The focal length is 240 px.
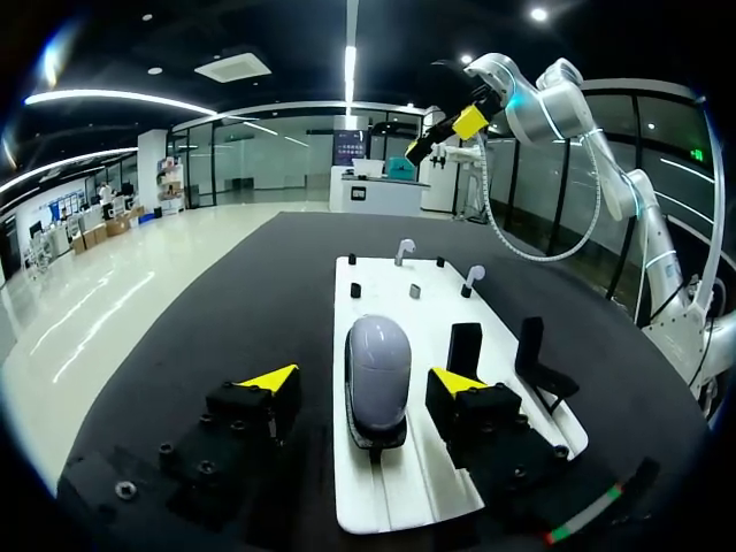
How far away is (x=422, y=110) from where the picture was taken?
13.411 feet

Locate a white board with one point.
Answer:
(398,495)

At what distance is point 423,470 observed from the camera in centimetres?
8.9

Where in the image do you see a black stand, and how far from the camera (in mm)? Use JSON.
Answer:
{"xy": [377, 439], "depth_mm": 83}

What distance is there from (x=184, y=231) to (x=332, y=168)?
259.6 cm

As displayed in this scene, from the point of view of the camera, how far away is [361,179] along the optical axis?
2.370 meters

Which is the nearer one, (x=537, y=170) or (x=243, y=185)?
(x=537, y=170)

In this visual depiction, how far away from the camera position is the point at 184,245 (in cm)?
230.6

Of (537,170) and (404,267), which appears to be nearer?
(404,267)

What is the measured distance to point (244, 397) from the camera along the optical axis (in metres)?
0.069

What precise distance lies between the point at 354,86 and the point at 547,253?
421.0 cm

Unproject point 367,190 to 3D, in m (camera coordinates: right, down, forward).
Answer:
(-0.039, -0.926, 2.394)

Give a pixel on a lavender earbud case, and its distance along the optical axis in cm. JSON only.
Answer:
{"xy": [380, 355], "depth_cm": 8.4}

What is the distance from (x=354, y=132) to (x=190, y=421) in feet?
14.361

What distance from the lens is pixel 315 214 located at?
2.077 feet

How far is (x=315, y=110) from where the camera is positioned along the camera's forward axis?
12.842 feet

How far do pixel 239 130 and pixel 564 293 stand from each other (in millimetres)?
5674

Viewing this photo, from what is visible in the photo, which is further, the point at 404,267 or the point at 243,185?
the point at 243,185

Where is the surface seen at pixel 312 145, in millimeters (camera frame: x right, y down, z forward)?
(-1160, -2645, 4153)

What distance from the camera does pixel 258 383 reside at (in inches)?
3.29
